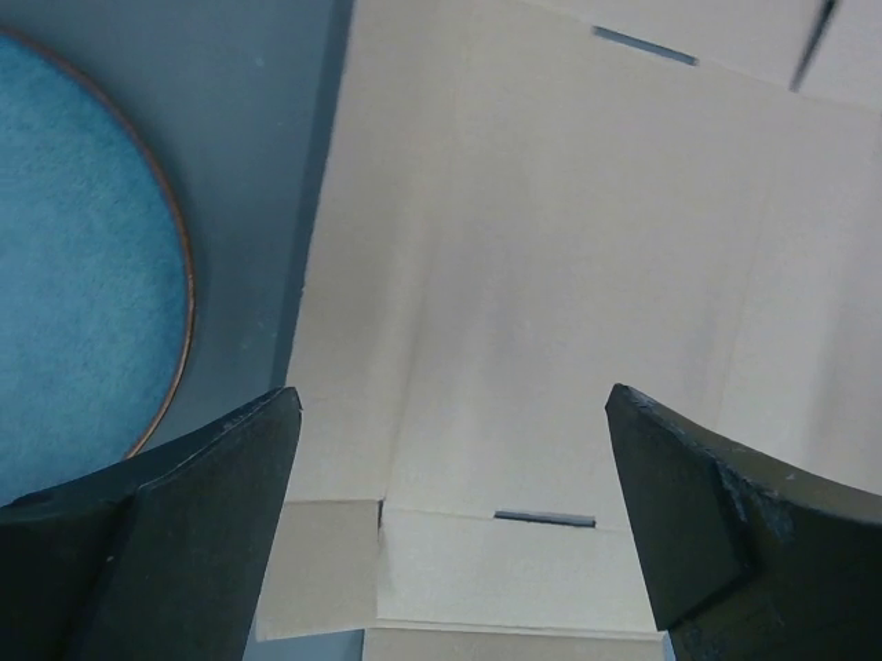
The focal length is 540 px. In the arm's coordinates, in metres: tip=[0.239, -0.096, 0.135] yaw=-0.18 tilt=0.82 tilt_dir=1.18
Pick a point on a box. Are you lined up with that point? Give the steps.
Box: at (568, 212)
Going straight down, the gripper lands at: (399, 352)
Gap right in the picture ~ 0.088 m
Gap up in the picture ~ 0.070 m
Picture right, in the arm's axes = (cos(yaw), sin(yaw)) = (cos(-0.18), sin(-0.18)) = (0.984, -0.179)
Picture up, in the arm's axes = (-sin(yaw), cos(yaw)) = (0.179, 0.984)
Move = gap right * picture right + gap up * picture up = 0.088 * (0.984, -0.179) + 0.070 * (0.179, 0.984) = (0.099, 0.053) m
New position = tip + move = (0.239, -0.096) + (0.099, 0.053) = (0.338, -0.043) m
Distance to move = sqrt(0.099**2 + 0.053**2) = 0.112 m
Lined up (within 0.02 m)? 0.112 >= 0.02, so no
